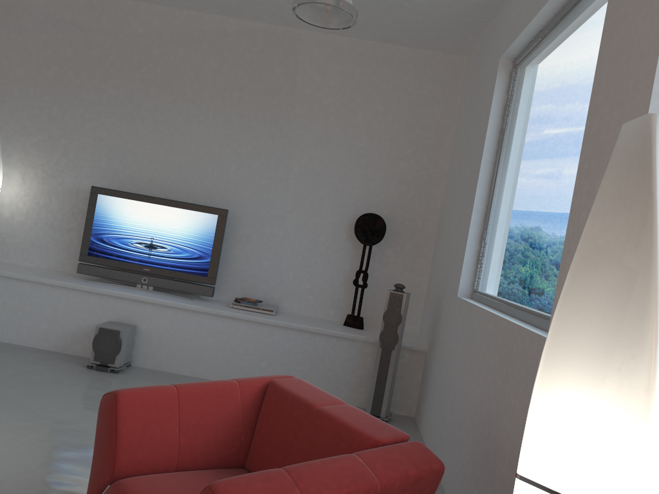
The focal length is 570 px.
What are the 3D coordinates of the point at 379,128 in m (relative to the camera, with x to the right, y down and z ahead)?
(0.50, -1.19, 5.76)

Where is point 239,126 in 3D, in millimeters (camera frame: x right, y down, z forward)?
(-918, -1225, 5793)

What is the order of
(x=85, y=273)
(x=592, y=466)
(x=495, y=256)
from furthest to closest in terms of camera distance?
(x=85, y=273) → (x=495, y=256) → (x=592, y=466)

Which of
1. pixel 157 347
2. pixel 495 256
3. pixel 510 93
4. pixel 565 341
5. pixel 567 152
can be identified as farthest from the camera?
pixel 157 347

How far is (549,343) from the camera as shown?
1116 millimetres

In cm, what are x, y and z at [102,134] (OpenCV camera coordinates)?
(-232, -115, 583)

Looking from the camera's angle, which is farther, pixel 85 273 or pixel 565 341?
pixel 85 273

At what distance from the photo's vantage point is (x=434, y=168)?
226 inches

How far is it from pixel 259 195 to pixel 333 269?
106 centimetres

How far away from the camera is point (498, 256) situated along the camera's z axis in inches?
150

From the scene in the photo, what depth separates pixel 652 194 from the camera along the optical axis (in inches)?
40.4

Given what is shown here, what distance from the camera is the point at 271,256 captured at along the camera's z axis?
579cm

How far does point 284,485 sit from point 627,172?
1306mm

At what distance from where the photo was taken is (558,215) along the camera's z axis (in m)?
2.85

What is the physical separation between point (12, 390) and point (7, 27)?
3.86m

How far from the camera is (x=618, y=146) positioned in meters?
1.14

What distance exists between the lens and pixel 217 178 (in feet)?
19.0

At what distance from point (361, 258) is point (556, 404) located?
14.8 feet

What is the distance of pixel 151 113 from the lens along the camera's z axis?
19.1 feet

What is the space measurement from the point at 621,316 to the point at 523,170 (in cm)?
273

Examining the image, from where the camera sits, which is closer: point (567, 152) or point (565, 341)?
point (565, 341)

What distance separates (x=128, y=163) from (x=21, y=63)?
4.93 ft

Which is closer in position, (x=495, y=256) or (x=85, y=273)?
(x=495, y=256)
